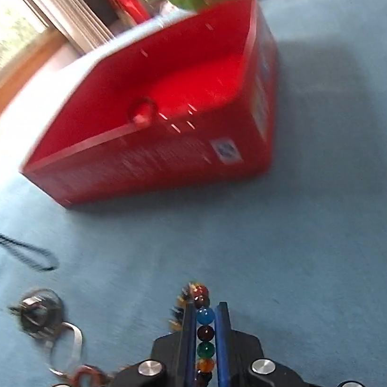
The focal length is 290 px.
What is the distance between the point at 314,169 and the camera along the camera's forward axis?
0.189 meters

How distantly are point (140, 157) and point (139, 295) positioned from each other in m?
0.101

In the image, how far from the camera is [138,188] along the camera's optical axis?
0.249 metres

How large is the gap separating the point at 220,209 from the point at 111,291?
4.12 inches

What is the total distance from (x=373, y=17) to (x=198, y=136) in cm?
32.3

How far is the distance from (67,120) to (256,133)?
26.0cm

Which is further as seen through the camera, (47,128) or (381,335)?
(47,128)

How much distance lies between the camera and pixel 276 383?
61 mm

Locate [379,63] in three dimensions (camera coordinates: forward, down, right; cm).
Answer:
(22.2, -13.6, 17.8)

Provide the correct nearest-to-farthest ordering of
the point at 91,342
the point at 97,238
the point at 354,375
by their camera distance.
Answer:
the point at 354,375 → the point at 91,342 → the point at 97,238

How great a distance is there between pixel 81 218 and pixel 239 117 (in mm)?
195

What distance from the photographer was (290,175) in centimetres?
19.6

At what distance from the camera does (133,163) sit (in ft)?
0.729

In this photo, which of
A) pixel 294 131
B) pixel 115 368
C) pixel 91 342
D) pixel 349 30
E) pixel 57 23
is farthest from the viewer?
pixel 57 23

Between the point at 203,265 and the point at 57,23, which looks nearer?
the point at 203,265

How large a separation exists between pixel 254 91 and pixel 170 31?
221 mm

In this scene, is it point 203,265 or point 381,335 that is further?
point 203,265

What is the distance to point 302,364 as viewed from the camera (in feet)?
0.402

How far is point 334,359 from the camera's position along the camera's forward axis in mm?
116

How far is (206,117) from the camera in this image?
17.2 cm

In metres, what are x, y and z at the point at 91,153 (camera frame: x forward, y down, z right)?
(0.221, -0.034, -0.082)

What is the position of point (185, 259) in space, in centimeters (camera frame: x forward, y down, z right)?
(19.6, 4.5, -0.6)

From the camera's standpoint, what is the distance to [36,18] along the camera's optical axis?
1.649m
